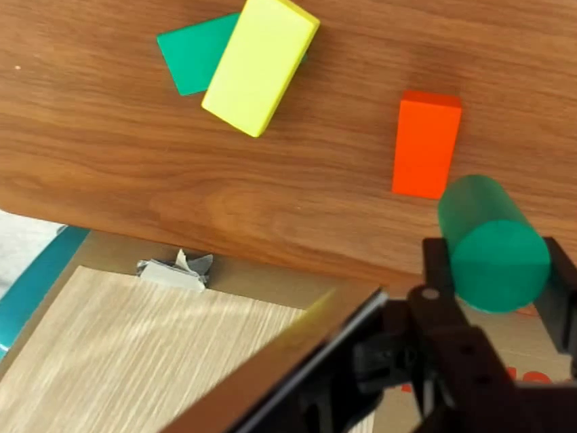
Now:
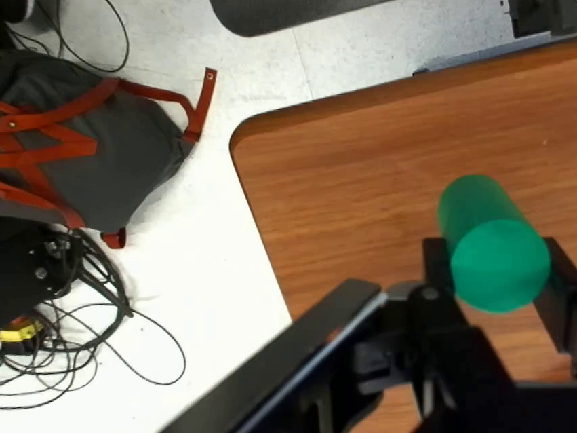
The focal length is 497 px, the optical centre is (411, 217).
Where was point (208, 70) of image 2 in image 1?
out of view
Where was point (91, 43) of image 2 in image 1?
out of view
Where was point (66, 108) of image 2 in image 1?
out of view
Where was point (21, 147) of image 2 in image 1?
out of view
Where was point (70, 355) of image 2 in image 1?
out of view
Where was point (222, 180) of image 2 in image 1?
out of view
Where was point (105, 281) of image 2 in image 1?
out of view
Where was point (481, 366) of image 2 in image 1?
on the gripper
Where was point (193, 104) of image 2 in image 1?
out of view
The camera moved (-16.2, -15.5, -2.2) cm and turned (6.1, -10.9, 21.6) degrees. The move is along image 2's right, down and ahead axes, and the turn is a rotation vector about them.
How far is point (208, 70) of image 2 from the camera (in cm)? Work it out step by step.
Same point in image 1: out of view, so can't triangulate
Depth by eye ≈ 100.6 cm
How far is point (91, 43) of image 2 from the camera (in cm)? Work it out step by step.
Same point in image 1: out of view, so can't triangulate
Depth by eye ≈ 101.4 cm
